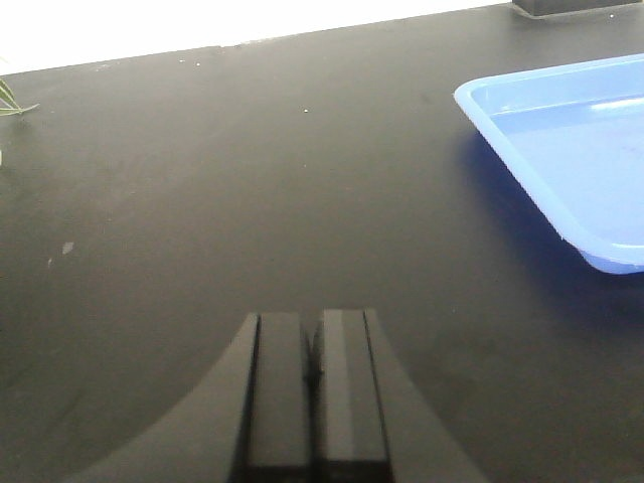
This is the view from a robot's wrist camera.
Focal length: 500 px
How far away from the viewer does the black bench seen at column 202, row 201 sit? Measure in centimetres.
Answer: Around 39.6 centimetres.
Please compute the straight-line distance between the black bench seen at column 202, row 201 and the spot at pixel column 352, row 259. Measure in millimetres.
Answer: Around 144 millimetres, point to point.
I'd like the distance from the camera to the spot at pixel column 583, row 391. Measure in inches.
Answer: It's about 8.8 inches away.
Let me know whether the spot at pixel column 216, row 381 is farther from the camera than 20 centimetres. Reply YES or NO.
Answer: NO
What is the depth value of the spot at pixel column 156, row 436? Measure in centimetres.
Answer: That's 7.0 centimetres.
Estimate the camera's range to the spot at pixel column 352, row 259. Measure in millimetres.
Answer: It's about 316 millimetres away.
